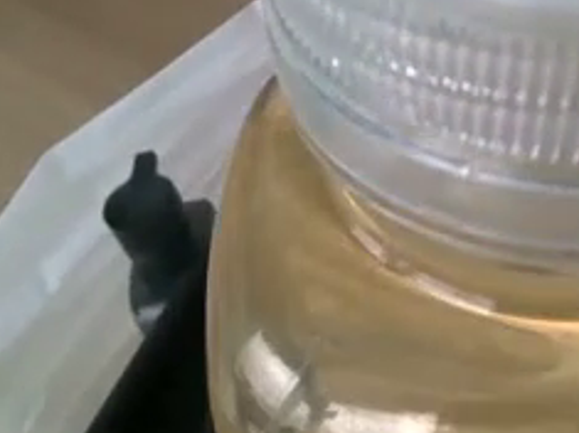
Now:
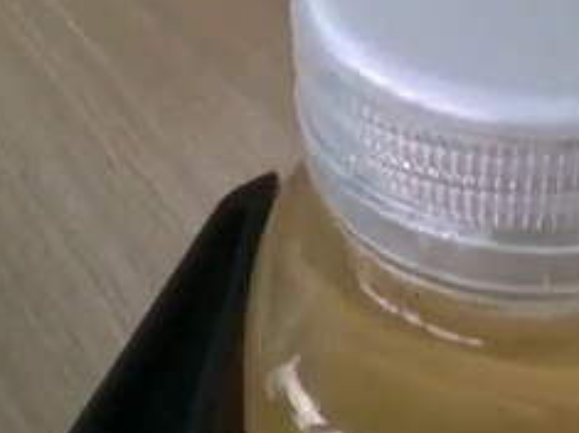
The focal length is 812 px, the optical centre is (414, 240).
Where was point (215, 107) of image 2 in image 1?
out of view
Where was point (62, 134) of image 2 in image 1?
out of view
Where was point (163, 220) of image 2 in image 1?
out of view
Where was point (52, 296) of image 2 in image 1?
out of view
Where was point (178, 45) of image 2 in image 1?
out of view
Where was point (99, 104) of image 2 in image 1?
out of view
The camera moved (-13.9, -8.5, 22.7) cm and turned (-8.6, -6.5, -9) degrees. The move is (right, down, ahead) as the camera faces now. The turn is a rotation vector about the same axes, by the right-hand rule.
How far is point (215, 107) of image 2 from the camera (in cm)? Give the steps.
Same point in image 1: out of view, so can't triangulate
Estimated depth ≈ 32.4 cm
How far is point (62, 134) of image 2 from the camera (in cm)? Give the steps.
Same point in image 1: out of view, so can't triangulate
Estimated depth ≈ 32.5 cm
